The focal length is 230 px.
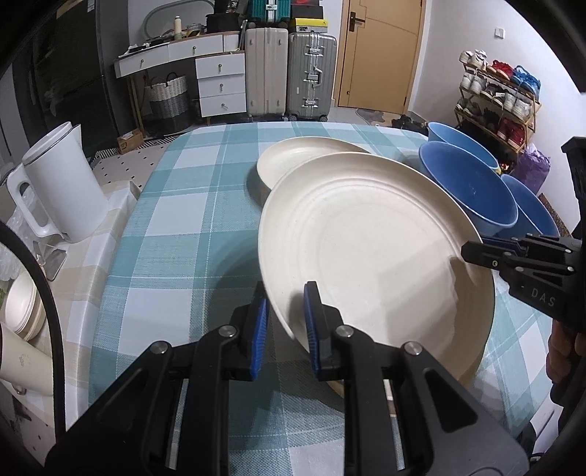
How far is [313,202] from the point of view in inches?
7.07

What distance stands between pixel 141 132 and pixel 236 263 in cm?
211.8

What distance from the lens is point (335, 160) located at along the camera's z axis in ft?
0.631

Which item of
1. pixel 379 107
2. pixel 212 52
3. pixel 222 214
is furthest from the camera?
pixel 379 107

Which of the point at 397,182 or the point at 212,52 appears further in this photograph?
the point at 212,52

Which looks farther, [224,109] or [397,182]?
[224,109]

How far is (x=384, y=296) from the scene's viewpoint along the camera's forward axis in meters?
0.150

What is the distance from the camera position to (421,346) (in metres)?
0.061

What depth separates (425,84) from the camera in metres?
2.128

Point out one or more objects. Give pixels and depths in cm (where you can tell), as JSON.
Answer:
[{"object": "white kettle", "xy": [62, 183]}, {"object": "worktop", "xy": [175, 227], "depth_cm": 26.7}]

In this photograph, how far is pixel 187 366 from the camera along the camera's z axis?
0.061m

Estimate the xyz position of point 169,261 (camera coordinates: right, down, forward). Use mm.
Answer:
(-134, 40, 230)

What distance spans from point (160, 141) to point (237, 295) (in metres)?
2.043

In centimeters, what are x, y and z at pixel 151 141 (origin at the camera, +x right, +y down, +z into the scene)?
(-127.9, -80.7, 172.0)

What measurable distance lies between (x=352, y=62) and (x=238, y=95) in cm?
145.5

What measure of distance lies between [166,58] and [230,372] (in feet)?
6.763

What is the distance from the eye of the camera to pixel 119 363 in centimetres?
14.1

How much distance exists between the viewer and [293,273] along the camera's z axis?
0.145m
